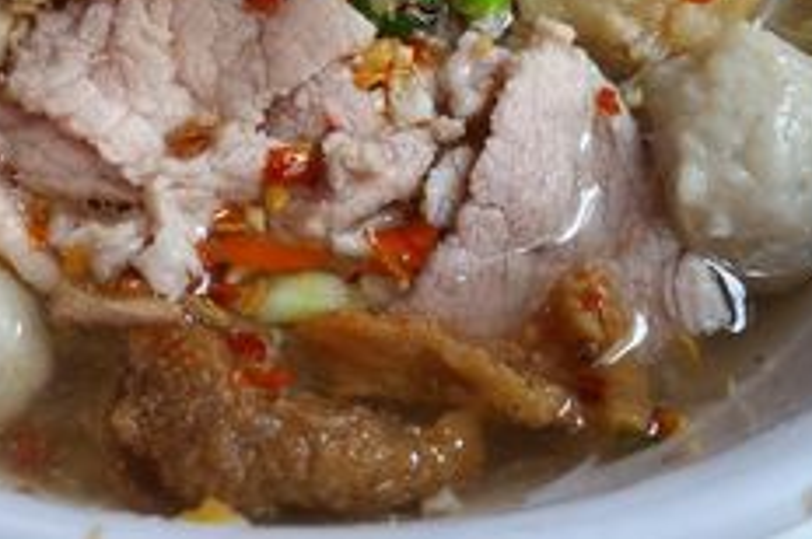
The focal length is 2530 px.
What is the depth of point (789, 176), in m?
0.29
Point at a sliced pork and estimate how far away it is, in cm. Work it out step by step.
Position in the image: (561, 208)
Edges: (512, 57), (652, 341)
Apparent size = √((652 - 512)² + (341 - 57)²) = 317 px
Actual size ≈ 3.7 cm
Distance = focal length · actual size / apparent size = 2530 · 3.7 / 317 = 29.5 cm
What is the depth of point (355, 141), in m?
0.29
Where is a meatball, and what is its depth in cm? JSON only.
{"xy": [761, 152], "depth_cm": 28.8}
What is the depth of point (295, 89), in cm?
29.6
